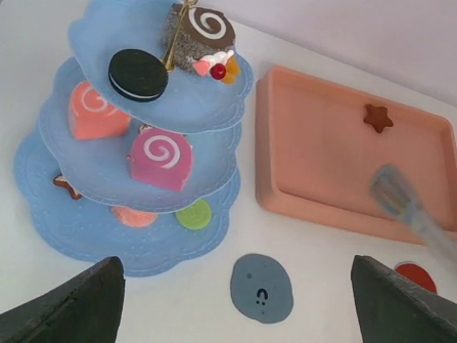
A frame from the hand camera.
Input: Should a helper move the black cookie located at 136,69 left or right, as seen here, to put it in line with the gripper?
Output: right
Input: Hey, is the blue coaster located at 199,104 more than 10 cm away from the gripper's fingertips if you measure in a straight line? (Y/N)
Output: Y
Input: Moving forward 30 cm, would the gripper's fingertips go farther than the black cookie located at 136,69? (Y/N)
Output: Y
